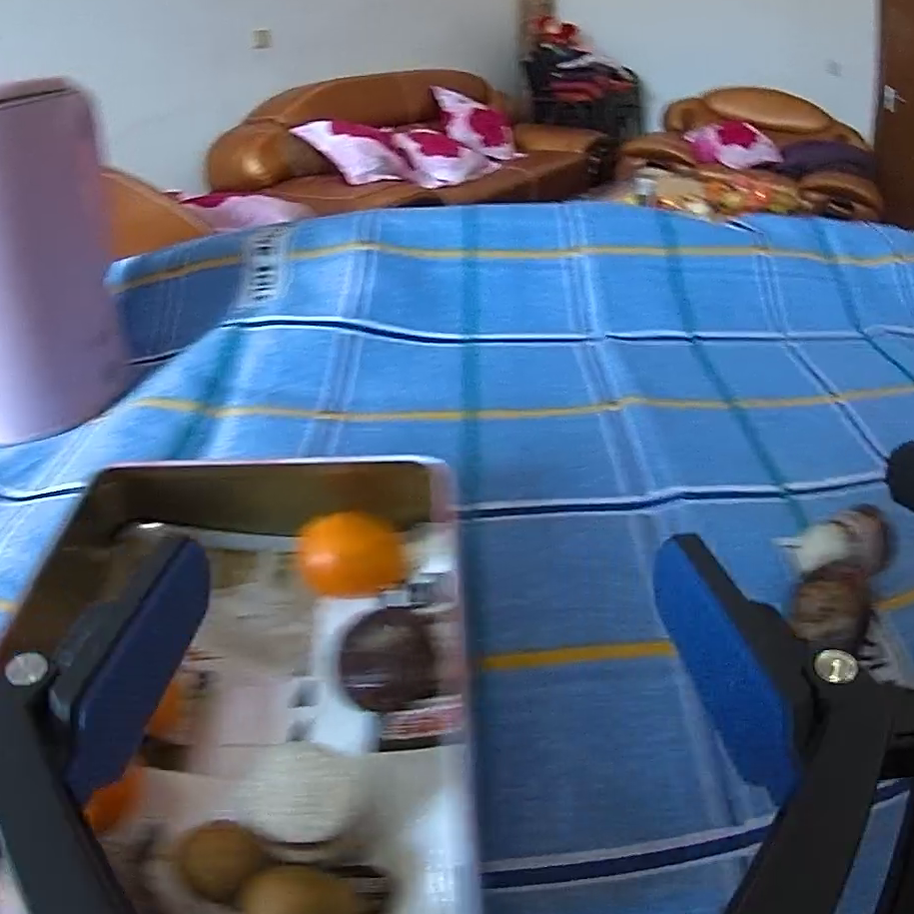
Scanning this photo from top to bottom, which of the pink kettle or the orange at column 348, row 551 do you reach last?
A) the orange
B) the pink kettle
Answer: A
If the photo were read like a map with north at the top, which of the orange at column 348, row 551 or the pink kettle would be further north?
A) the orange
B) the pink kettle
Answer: B
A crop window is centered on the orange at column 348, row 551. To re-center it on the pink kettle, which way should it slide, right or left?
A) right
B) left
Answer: B
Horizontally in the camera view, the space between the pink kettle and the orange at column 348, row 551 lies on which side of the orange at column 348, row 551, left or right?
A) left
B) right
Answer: A
